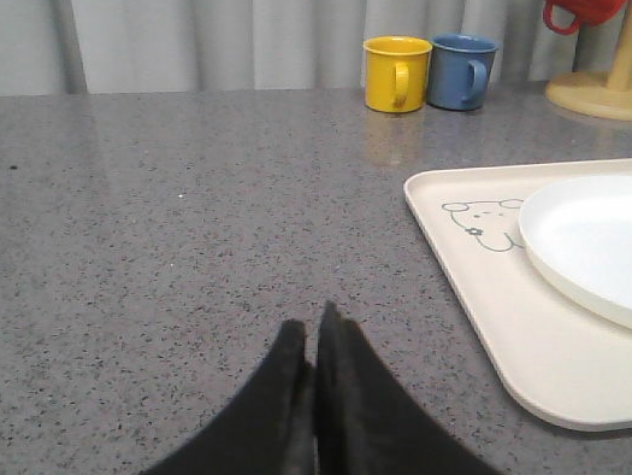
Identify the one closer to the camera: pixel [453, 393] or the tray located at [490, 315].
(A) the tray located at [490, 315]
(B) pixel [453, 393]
B
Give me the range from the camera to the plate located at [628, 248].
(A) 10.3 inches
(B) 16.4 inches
B
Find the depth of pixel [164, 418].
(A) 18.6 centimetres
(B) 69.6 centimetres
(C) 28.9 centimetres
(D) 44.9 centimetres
C
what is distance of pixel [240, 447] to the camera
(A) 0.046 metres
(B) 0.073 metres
B
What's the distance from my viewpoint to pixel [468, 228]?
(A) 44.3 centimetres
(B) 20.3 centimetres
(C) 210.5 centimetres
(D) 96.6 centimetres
A
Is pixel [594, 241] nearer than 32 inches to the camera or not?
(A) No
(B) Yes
B
